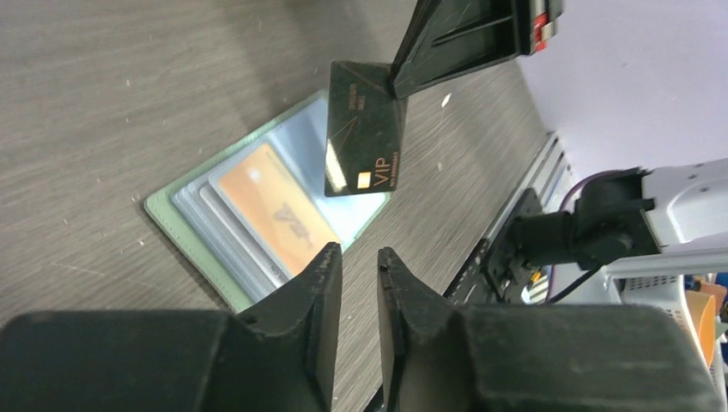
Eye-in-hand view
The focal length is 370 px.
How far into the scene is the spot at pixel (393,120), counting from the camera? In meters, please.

0.235 m.

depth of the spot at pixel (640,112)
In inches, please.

23.2 in.

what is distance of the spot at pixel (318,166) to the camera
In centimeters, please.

26.3 cm.

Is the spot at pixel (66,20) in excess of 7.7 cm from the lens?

Yes.

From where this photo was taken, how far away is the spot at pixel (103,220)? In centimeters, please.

17.5 cm.

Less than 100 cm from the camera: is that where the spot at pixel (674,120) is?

Yes.

